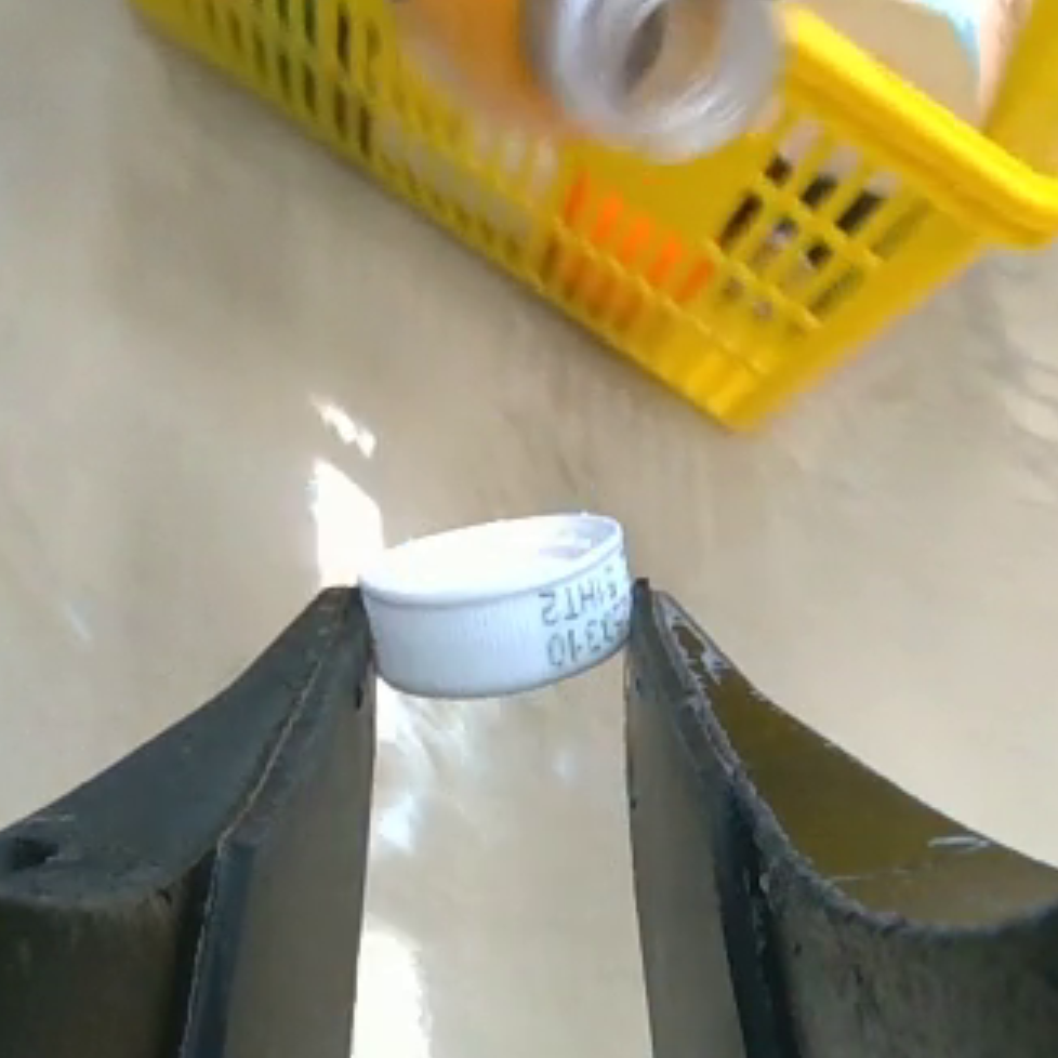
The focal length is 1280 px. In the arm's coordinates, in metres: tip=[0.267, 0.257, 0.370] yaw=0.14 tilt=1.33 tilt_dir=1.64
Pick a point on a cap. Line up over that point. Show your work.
Cap: pixel (498, 602)
Where the gripper would land: (500, 617)
Gap right in the picture ≈ -0.006 m
Gap up in the picture ≈ -0.006 m
Picture right, in the arm's axes = (cos(yaw), sin(yaw)) = (cos(0.14), sin(0.14)) = (0.990, 0.140)
Picture up, in the arm's axes = (-sin(yaw), cos(yaw)) = (-0.140, 0.990)
Move = gap right * picture right + gap up * picture up = -0.006 * (0.990, 0.140) + (-0.006) * (-0.140, 0.990) = (-0.005, -0.007) m
Goal = tip + move = (0.267, 0.257) + (-0.005, -0.007) = (0.262, 0.250) m
Distance to move = sqrt((-0.005)^2 + (-0.007)^2) = 0.009 m
Already lined up (within 0.02 m)? 0.009 < 0.02, so yes
